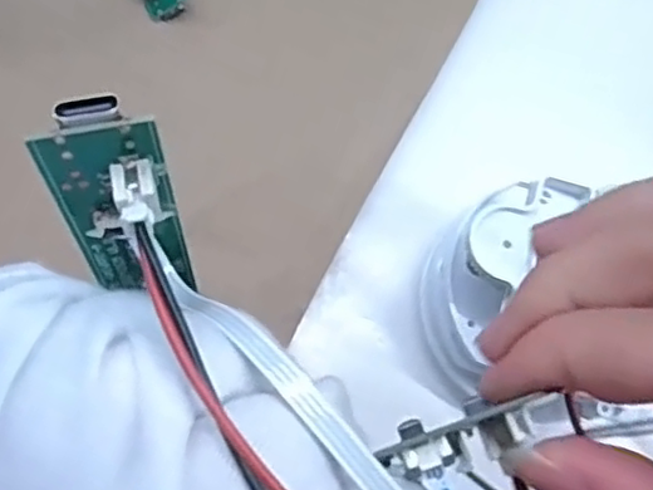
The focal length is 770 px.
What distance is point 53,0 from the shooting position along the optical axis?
0.28m

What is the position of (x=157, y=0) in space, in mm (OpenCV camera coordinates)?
(-61, -88, 269)

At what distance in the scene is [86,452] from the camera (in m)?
0.09

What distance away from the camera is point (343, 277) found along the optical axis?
261mm

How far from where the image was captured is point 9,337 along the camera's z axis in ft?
0.33

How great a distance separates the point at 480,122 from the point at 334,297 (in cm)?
7.9

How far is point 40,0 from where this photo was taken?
27.5 cm

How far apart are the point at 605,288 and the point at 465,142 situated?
146mm

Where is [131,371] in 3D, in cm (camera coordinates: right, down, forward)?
(-2.6, 1.7, 10.1)

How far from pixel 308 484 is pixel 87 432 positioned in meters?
0.03

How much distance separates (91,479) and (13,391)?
1.5 cm

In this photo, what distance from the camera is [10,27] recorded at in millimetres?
271

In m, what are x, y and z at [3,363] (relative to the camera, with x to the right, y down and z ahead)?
(-0.041, 0.015, 0.096)

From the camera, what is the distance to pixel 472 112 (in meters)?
0.27

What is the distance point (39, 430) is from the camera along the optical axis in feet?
0.30

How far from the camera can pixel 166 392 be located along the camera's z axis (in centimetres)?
10.0

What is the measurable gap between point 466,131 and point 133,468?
20.3 centimetres
